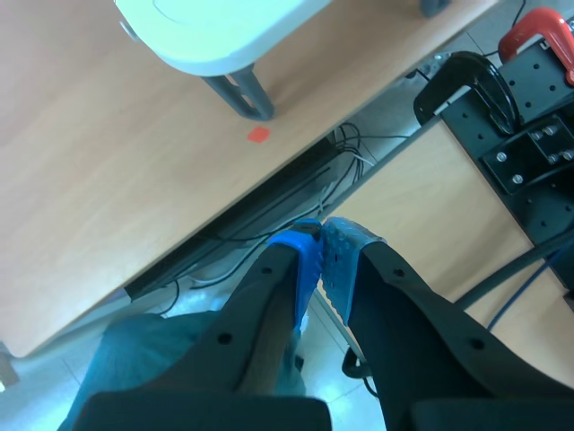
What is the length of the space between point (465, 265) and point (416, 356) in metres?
0.38

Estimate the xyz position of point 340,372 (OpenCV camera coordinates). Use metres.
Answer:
(0.166, 0.494, 1.162)

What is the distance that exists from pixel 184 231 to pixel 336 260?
1.267 ft

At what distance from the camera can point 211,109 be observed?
0.46 meters

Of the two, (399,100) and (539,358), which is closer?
(539,358)

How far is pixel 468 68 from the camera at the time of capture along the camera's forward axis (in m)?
0.39

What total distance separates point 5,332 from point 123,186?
285 mm

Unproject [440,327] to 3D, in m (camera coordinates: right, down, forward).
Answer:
(0.031, 0.021, 0.071)

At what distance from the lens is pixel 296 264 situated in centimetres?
10.3

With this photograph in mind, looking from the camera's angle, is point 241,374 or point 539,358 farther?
point 539,358

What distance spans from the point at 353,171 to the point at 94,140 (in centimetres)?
75.5

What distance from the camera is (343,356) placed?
116.0 centimetres

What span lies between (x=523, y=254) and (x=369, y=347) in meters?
0.35

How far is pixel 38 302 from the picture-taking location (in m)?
0.50

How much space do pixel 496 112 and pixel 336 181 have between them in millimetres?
707

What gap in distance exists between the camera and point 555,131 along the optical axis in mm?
351

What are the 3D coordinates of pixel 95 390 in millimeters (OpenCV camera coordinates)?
(-381, 328, 683)

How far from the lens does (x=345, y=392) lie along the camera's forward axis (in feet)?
3.81

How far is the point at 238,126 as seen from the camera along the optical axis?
1.498 ft

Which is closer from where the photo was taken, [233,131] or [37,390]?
[233,131]

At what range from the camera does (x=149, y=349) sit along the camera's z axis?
0.74 meters

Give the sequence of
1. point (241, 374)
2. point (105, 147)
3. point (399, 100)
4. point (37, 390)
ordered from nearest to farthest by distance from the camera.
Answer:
1. point (241, 374)
2. point (105, 147)
3. point (399, 100)
4. point (37, 390)

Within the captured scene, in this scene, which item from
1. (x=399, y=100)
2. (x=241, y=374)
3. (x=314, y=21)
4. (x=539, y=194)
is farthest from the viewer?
(x=399, y=100)
